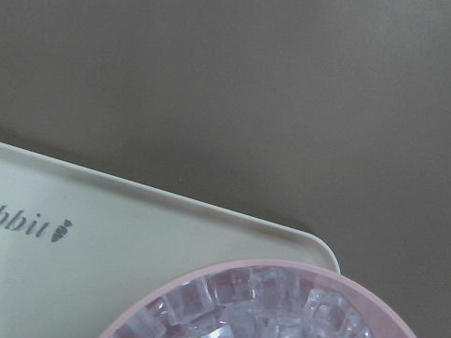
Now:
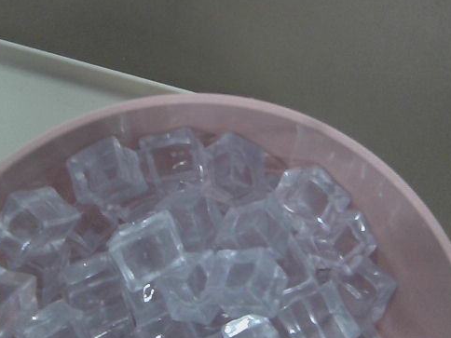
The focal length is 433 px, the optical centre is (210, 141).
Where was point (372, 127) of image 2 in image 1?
[372, 237]
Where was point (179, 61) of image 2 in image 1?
[224, 182]
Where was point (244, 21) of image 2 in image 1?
[276, 151]
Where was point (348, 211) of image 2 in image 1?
[359, 326]
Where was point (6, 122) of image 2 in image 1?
[87, 231]
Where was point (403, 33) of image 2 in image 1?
[399, 162]
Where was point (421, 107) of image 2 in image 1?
[411, 222]
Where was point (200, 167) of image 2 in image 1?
[254, 293]
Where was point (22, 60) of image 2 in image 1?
[102, 182]
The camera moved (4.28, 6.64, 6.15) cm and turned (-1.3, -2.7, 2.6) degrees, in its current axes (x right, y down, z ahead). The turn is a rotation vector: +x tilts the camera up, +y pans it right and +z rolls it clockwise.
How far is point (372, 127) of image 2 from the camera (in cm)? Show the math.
Match in image 1: (372, 237)
Lens distortion: small
With the camera's turn undone = (372, 237) rotated by (1.3, 2.7, -2.6) degrees = (399, 220)
Parallax in y = 220 - 127 = 93 px
Pixels from centre = 220 - 141 = 79 px
Depth = (focal length * move down - pixels from centre * move ahead) / parallax = (433 * 6.64 - 79 * 6.15) / 93 = (2875.12 - 485.85) / 93 = 2389.27 / 93 = 25.7 cm
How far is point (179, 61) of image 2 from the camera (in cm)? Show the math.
Match in image 1: (224, 182)
Lens distortion: small
With the camera's turn undone = (224, 182) rotated by (1.3, 2.7, -2.6) degrees = (246, 171)
Parallax in y = 171 - 61 = 110 px
Pixels from centre = 171 - 141 = 30 px
Depth = (focal length * move down - pixels from centre * move ahead) / parallax = (433 * 6.64 - 30 * 6.15) / 110 = (2875.12 - 184.5) / 110 = 2690.62 / 110 = 24.5 cm
